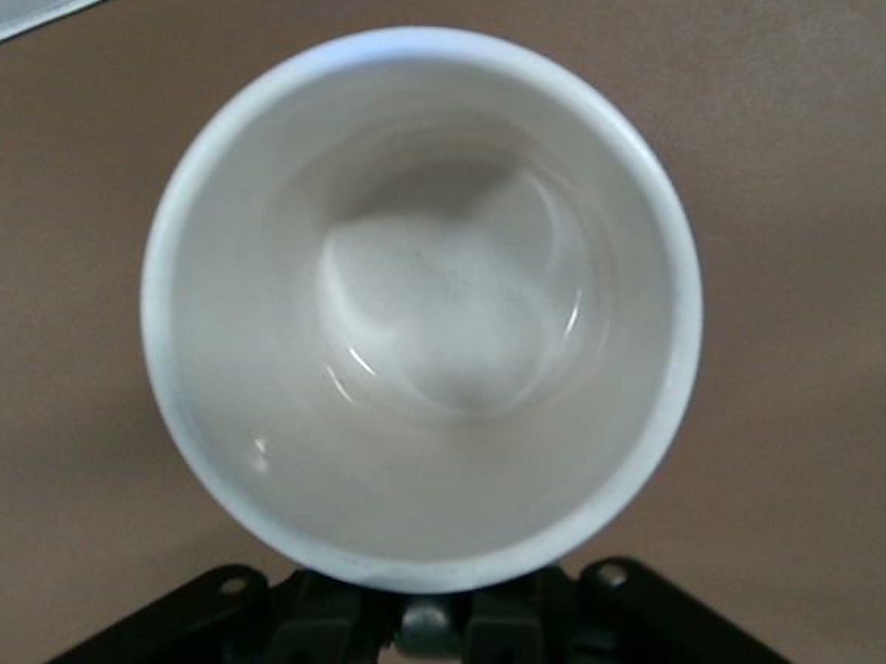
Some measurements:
gripper aperture needed for the cup, in millimeters?
89

What's the range from the camera to the cup, in millimeters?
179

